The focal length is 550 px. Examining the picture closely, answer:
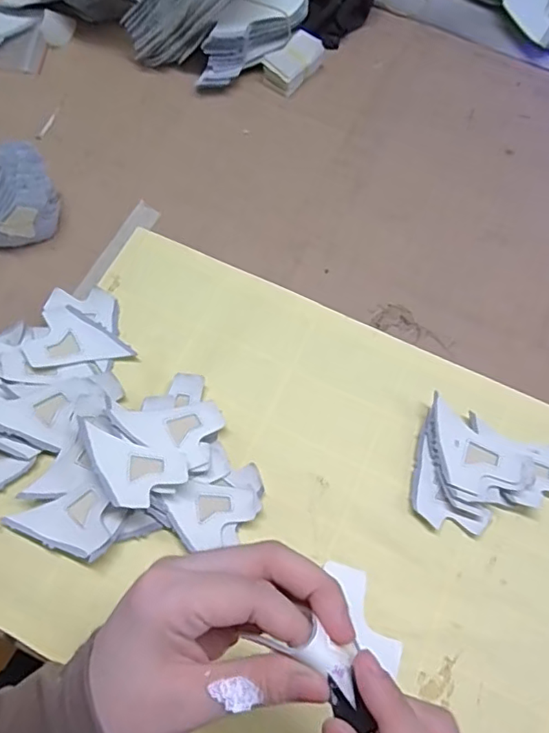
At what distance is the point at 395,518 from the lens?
0.398 m

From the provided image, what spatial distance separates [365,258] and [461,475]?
19.6 cm

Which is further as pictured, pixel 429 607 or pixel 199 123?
pixel 199 123

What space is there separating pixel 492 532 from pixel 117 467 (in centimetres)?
26.7

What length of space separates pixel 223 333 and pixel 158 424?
9.7cm

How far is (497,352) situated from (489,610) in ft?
0.636

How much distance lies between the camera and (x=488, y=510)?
0.394 meters

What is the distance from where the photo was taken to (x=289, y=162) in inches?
20.32

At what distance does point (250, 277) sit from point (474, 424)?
21.4 cm

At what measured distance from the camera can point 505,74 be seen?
565mm

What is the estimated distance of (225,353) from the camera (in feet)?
1.454

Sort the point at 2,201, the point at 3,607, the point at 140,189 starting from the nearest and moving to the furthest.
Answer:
the point at 3,607 < the point at 2,201 < the point at 140,189

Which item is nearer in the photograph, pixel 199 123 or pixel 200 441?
pixel 200 441

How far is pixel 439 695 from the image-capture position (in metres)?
0.360

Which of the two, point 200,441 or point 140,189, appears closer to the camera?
point 200,441

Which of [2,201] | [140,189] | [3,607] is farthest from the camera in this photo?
[140,189]

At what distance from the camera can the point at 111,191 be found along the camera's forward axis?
49.2cm

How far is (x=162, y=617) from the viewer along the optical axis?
21.4cm

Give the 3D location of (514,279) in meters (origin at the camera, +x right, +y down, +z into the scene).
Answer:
(0.204, -0.074, 0.471)

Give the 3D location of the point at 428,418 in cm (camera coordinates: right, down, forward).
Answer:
(11.6, 3.9, 41.7)

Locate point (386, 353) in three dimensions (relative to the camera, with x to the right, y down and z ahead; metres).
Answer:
(0.091, -0.011, 0.449)

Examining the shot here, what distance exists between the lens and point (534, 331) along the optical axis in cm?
45.5

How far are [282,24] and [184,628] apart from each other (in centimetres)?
53.3
